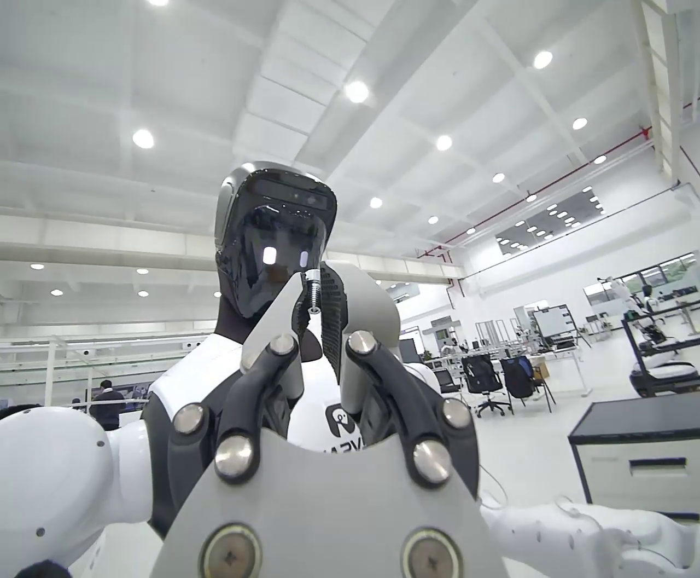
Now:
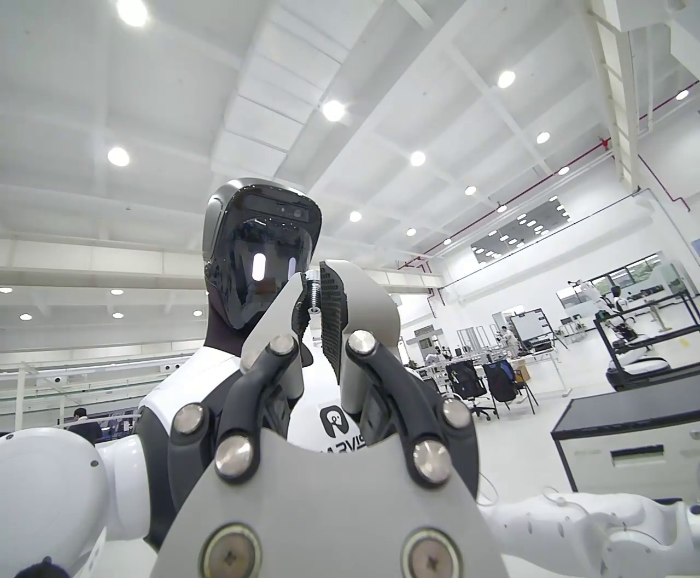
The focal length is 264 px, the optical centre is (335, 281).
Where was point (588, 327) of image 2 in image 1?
[614, 326]
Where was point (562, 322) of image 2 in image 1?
[587, 319]
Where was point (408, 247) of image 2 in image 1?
[429, 236]
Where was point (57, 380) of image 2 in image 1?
[85, 352]
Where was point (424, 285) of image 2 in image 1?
[444, 276]
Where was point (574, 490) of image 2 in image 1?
[588, 500]
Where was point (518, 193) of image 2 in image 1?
[550, 182]
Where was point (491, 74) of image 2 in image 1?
[526, 54]
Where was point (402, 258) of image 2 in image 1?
[422, 247]
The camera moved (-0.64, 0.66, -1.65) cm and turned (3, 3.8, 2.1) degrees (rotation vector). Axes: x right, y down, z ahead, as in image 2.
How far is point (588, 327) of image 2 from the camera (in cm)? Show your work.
Match in image 1: (614, 326)
Lens distortion: too large to triangulate
Depth by eye ≈ 433.4 cm
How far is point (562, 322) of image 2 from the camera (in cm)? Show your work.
Match in image 1: (587, 319)
Lens distortion: too large to triangulate
Depth by eye ≈ 472.2 cm
